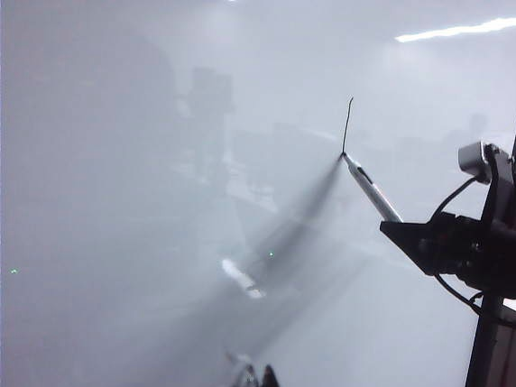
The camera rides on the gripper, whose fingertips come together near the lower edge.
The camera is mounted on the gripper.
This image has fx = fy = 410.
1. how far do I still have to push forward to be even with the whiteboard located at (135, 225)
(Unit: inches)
9.6 in
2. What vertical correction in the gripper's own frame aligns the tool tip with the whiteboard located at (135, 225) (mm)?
100 mm down
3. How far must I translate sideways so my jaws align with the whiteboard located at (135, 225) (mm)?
133 mm to the left
